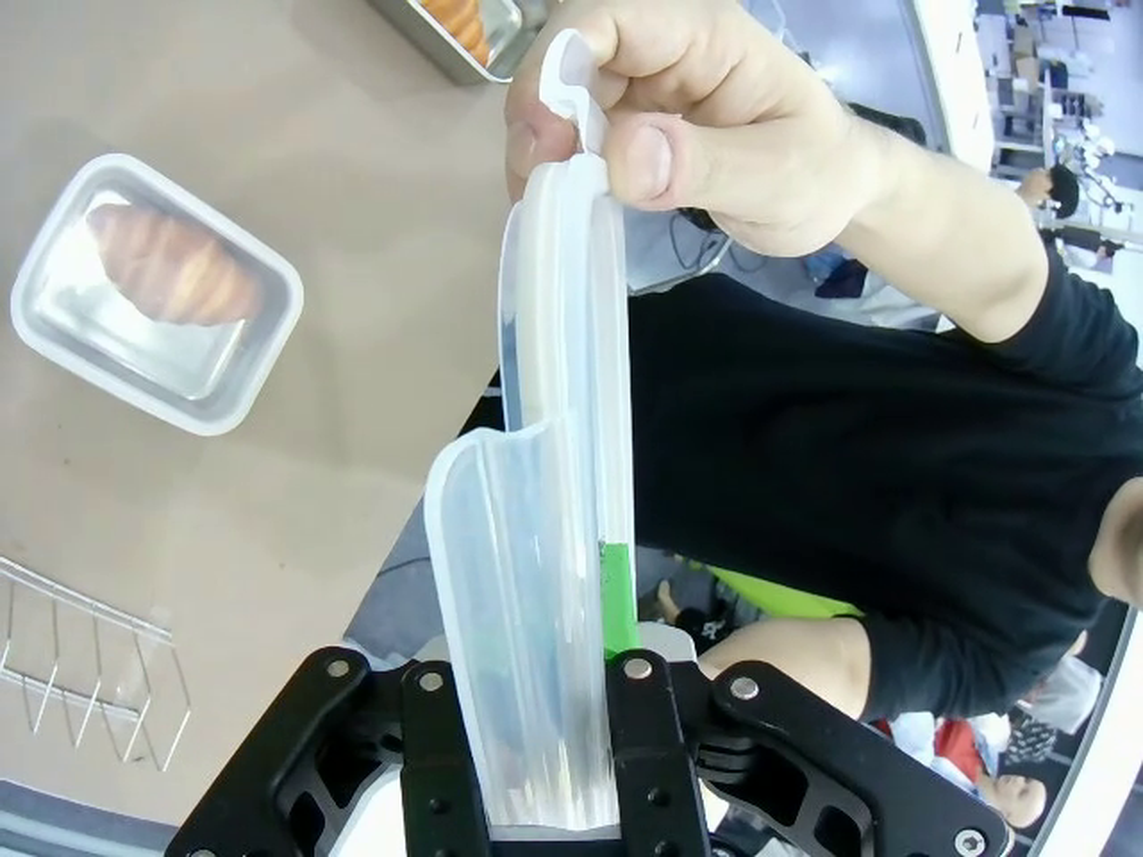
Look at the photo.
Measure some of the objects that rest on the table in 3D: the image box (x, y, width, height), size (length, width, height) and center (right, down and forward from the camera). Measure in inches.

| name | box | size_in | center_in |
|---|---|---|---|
| clear plastic container | [11, 154, 293, 282] | [7.5, 5.2, 2.4] | [-11.1, -3.5, 14.4] |

